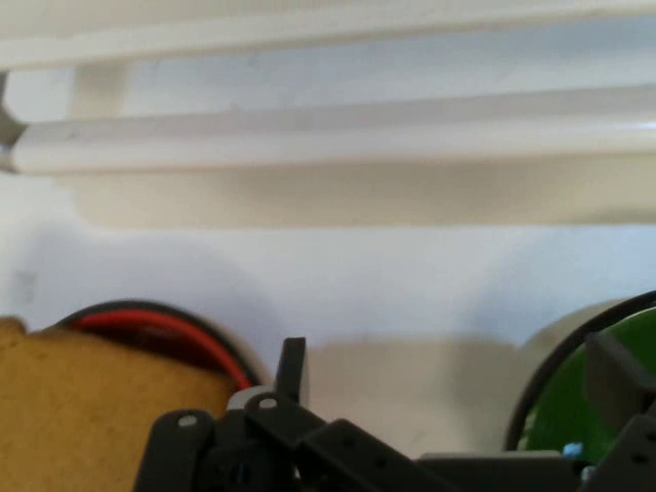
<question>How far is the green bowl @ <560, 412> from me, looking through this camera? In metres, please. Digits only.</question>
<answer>0.258</answer>
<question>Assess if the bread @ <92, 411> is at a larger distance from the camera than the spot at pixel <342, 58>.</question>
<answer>no</answer>
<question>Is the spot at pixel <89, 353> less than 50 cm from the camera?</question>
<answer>yes</answer>
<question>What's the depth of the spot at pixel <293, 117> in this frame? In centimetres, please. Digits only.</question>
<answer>20.8</answer>
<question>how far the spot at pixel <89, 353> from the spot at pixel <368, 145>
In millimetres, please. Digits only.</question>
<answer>178</answer>
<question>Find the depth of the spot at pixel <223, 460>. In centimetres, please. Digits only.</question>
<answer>11.7</answer>
